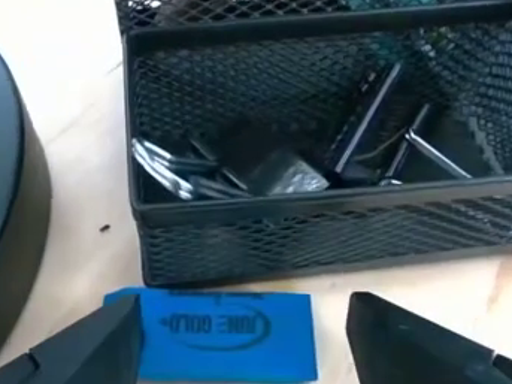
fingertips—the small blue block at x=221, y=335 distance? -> 8 millimetres.
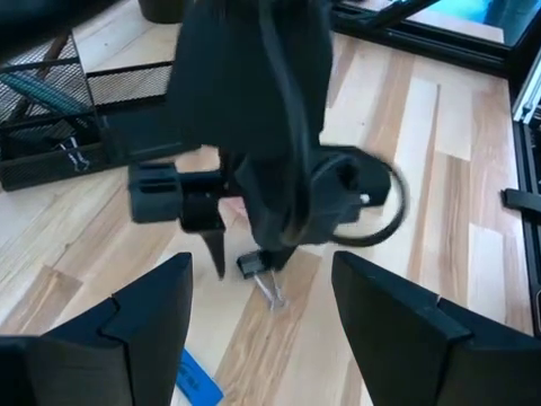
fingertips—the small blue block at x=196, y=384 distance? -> 188 millimetres.
